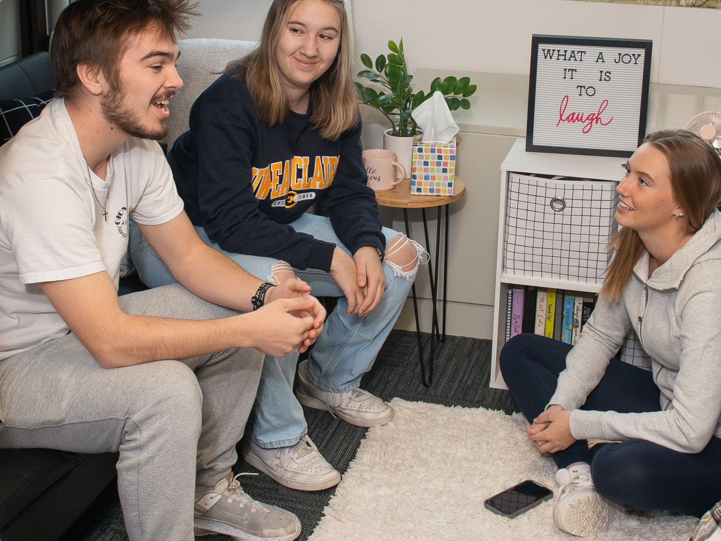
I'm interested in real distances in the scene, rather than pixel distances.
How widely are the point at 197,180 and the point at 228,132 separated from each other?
0.15m

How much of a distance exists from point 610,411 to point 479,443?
0.40m

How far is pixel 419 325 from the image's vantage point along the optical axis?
3.37m

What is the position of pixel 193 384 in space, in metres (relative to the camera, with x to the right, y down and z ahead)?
(-0.28, 0.19, 2.07)

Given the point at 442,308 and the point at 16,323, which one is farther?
the point at 442,308

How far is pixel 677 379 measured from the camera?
2375 mm

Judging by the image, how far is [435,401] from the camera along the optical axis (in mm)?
3054

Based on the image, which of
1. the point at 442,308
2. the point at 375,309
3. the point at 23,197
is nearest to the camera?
the point at 23,197

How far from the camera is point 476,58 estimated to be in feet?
11.5

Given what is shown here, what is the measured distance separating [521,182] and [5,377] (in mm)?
1366

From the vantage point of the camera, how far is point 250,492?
2643mm

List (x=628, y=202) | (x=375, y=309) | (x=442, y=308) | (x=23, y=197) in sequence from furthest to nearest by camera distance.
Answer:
(x=442, y=308), (x=375, y=309), (x=628, y=202), (x=23, y=197)

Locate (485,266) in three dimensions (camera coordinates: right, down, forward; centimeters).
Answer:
(34, -2, 335)

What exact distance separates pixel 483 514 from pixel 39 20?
2.10m

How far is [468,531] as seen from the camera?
8.18 ft

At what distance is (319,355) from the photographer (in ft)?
9.55

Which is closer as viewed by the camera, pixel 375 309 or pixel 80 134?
pixel 80 134

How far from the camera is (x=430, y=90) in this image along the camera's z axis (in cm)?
321

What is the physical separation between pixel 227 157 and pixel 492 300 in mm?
1051

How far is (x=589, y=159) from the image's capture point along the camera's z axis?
3042mm

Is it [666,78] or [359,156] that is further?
[666,78]

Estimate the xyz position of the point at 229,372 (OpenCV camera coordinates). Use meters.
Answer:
(-0.25, 0.19, 2.38)

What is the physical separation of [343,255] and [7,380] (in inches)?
33.7
